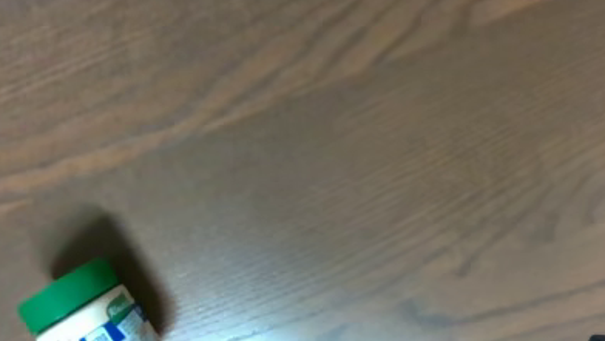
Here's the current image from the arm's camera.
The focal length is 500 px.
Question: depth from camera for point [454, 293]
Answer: approximately 39.1 cm

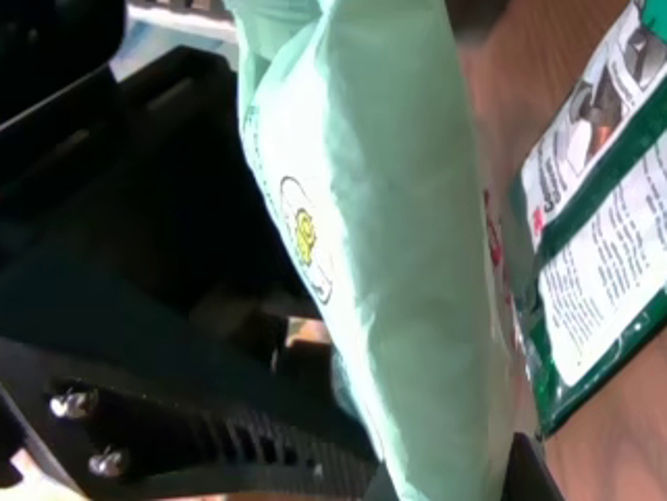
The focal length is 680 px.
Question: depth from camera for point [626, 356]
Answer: approximately 23.8 cm

